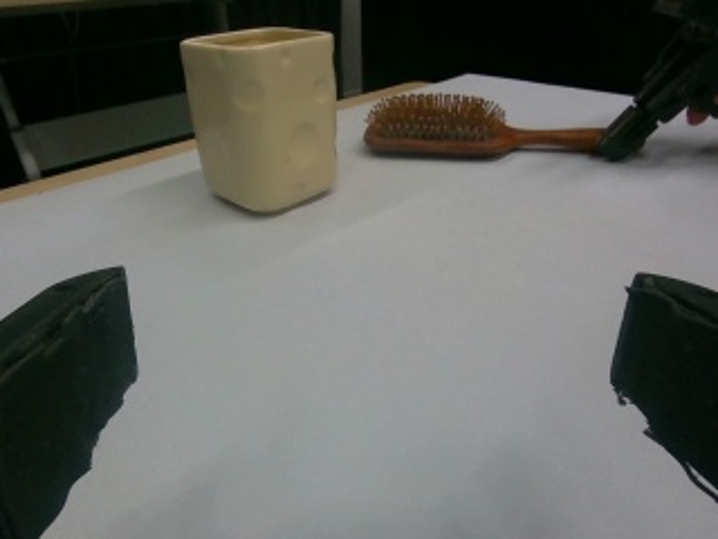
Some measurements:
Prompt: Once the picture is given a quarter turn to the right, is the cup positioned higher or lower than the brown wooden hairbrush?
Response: higher

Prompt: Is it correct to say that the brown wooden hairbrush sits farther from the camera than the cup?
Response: yes

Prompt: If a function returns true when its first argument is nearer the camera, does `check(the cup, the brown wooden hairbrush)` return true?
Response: yes

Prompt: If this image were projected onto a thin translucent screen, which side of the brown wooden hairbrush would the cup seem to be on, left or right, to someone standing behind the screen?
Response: right

